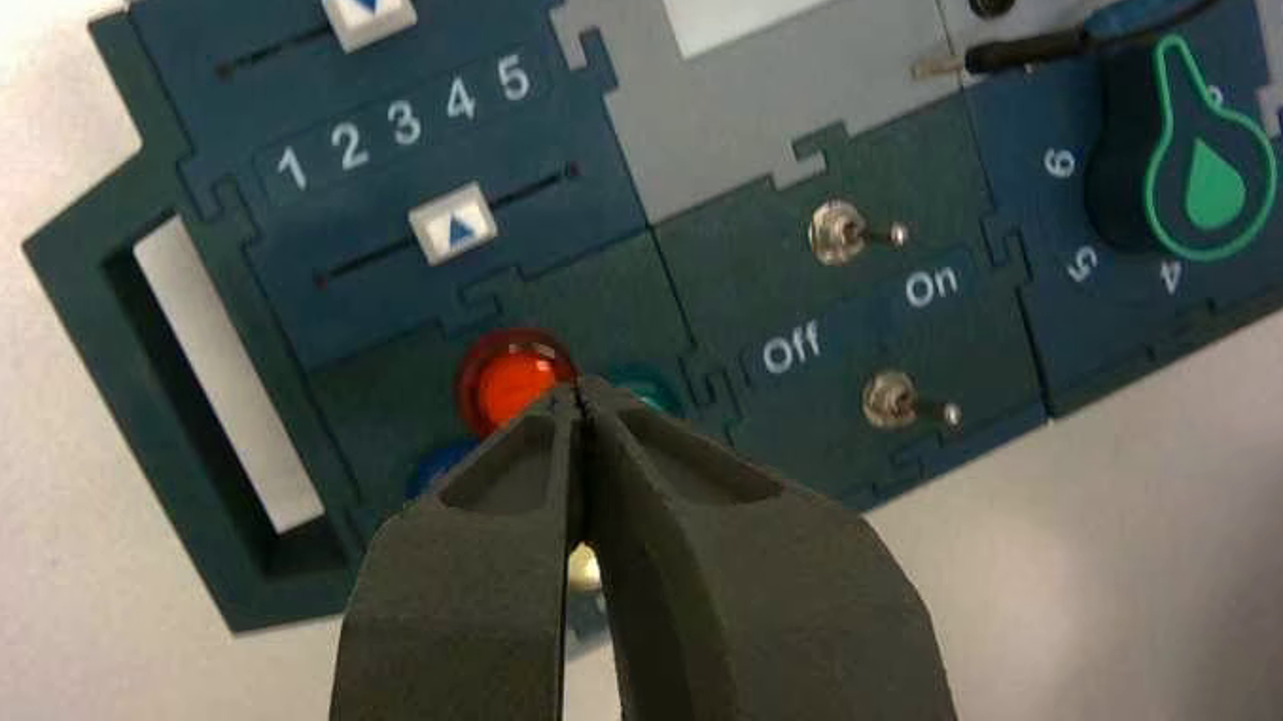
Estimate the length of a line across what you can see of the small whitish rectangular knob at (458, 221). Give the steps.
True size ~ 2.0 cm
Endpoints: (419, 240), (489, 208)
Size in the image = sqrt((489 - 419)**2 + (240 - 208)**2) = 77 px
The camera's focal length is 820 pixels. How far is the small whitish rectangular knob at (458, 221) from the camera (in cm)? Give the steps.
Distance from the camera = focal length * true size / size in the image = 820 * 2.0 / 77 = 21.3 cm
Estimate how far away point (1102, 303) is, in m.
0.249
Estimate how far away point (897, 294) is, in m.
0.237
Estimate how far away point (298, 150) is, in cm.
20.2
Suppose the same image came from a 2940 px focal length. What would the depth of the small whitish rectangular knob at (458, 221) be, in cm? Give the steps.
Distance from the camera = focal length * true size / size in the image = 2940 * 2.0 / 77 = 76.4 cm
